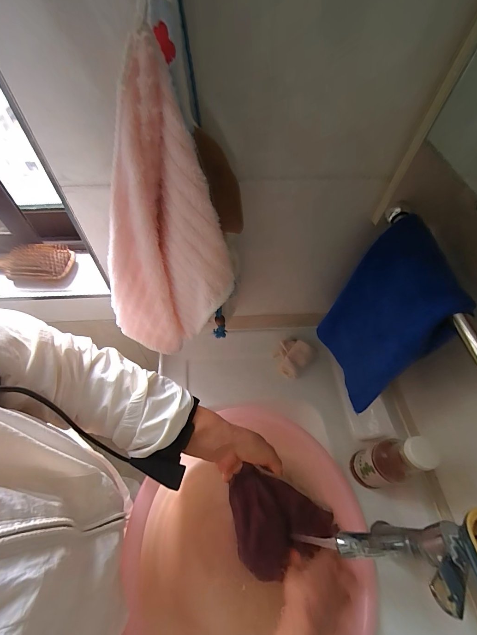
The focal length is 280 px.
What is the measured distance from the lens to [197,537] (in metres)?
0.447

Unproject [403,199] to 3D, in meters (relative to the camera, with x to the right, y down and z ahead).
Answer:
(0.211, -0.150, 0.375)

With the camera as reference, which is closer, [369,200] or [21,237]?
[369,200]

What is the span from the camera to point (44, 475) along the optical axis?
18.7 cm

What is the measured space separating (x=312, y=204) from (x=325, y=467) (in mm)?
447

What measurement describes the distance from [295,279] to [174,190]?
32.1 centimetres

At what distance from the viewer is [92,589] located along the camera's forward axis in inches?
6.93

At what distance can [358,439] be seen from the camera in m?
0.544

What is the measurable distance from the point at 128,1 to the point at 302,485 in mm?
775

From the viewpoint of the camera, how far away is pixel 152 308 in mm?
388

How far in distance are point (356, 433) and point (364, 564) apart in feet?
0.669

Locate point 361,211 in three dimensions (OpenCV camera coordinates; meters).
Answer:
(0.185, -0.159, 0.439)

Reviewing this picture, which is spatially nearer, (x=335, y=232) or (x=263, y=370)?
(x=335, y=232)

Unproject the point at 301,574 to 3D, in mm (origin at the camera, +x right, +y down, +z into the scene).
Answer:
(89, 365, 379)

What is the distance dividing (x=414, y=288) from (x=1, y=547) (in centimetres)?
42.0

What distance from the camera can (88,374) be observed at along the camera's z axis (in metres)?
0.313

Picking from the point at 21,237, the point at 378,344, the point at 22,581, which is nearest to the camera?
the point at 22,581

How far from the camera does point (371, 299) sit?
408mm

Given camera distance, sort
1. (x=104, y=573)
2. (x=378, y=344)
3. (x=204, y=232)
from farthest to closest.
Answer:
(x=378, y=344), (x=204, y=232), (x=104, y=573)

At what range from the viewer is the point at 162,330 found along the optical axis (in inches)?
16.42

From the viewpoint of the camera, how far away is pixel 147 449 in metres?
0.324

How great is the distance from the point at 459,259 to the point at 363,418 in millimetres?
327

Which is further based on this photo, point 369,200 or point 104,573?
point 369,200
